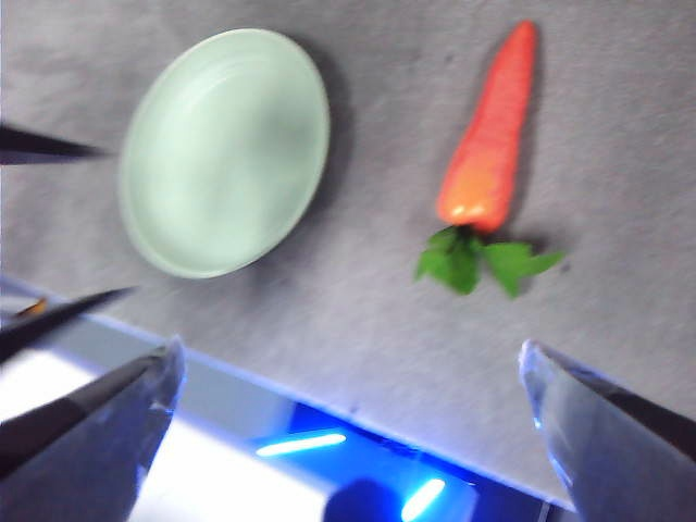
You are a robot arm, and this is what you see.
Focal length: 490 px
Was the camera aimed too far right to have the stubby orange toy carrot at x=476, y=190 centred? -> no
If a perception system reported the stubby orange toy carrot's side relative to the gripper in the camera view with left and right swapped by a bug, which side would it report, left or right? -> left
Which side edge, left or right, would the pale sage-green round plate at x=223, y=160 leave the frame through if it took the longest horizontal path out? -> right
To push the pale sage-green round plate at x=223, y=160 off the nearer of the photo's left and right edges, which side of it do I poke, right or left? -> right
